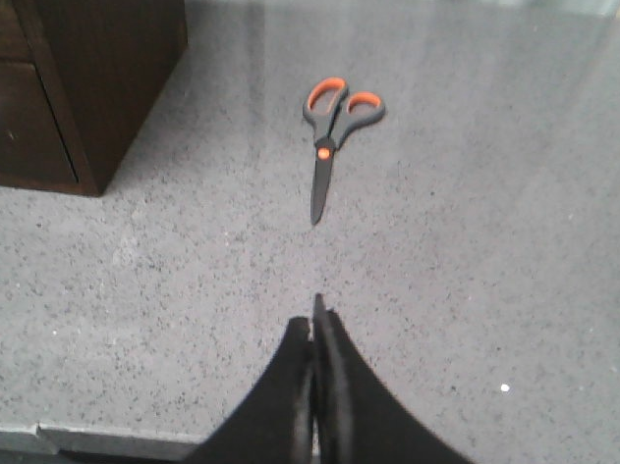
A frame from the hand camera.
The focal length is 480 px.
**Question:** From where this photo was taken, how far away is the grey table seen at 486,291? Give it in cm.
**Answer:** approx. 34.6 cm

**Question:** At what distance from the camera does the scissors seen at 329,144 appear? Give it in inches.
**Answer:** approx. 17.0 in

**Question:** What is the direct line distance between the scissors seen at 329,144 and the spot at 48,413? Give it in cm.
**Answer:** approx. 28.9 cm

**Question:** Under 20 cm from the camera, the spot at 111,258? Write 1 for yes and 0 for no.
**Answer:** 0

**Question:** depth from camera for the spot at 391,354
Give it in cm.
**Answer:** approx. 30.8 cm

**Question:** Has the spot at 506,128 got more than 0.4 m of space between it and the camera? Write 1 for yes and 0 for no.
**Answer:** 1

